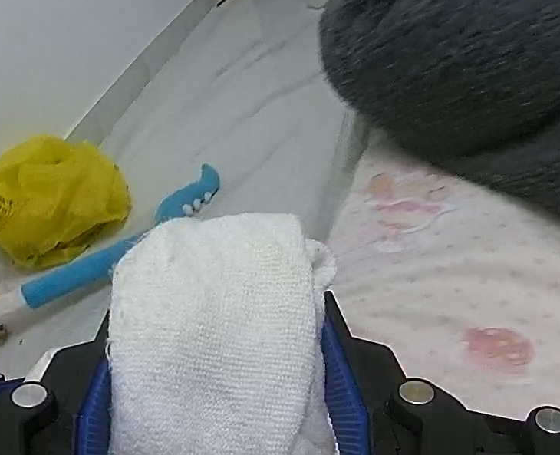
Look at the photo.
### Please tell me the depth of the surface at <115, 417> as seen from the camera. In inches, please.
about 3.4 in

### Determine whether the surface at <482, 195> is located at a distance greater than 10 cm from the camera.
yes

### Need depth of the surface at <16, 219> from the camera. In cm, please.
about 86.5 cm

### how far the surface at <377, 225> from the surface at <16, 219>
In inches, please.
about 33.6 in

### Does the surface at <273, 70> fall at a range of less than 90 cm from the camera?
no

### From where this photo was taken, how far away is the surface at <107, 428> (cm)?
about 8.4 cm

